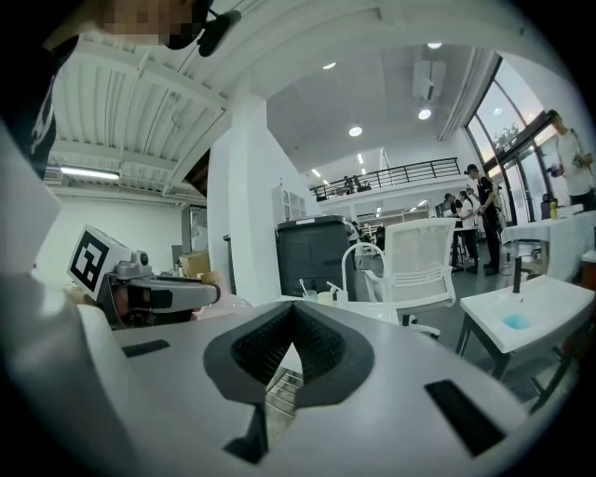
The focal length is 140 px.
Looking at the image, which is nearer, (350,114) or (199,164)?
(199,164)

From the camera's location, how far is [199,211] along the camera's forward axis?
7.486 ft

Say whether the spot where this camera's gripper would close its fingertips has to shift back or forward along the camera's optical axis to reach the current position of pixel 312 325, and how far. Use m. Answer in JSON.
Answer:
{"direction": "back", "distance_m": 0.023}

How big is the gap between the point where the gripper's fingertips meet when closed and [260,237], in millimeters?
828

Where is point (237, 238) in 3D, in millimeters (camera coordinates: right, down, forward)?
(-385, 24, 894)

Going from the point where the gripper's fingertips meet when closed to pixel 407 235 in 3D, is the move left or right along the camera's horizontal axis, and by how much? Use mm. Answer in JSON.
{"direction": "right", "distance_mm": 605}

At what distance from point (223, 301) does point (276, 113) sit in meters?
5.009

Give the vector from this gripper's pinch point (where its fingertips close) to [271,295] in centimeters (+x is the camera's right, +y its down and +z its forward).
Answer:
(-16.0, 36.6, 80.0)

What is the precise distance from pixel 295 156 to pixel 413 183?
483.9cm

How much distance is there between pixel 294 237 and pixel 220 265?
1064 mm

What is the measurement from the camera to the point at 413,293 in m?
0.647

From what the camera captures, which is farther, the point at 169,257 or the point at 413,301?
the point at 169,257

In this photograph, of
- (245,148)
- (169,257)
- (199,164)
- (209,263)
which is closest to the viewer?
(245,148)

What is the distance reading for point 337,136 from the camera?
4608 millimetres

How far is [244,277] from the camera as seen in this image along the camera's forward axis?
2.827 feet

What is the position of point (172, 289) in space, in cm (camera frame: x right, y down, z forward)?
(-13.2, 5.9, 11.7)

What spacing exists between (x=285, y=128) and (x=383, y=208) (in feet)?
16.235

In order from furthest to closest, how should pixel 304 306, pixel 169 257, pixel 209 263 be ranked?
pixel 169 257, pixel 209 263, pixel 304 306

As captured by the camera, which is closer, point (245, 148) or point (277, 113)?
point (245, 148)

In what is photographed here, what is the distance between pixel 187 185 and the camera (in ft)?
8.765

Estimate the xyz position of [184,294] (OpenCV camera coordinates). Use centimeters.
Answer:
(-12.3, 6.7, 12.5)

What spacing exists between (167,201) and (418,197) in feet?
27.977

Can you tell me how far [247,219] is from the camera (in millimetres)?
844

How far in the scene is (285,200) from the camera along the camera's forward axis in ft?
8.241

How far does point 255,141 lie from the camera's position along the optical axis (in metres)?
0.964

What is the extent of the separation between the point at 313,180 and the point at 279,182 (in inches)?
163.05

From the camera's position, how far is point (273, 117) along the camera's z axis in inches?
142.70
